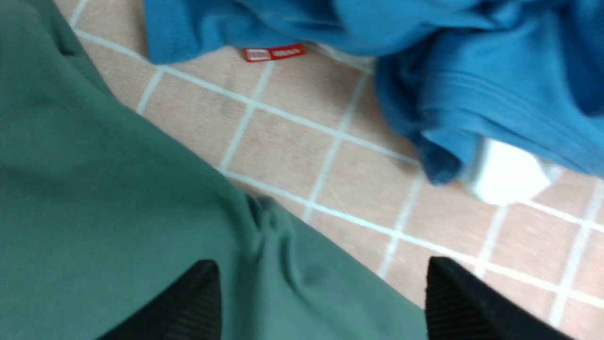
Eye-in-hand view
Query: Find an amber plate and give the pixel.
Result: There isn't an amber plate in this view.
Query: Camera distance of the red tag, in centimetres? A rough figure will do.
Result: around 20 cm
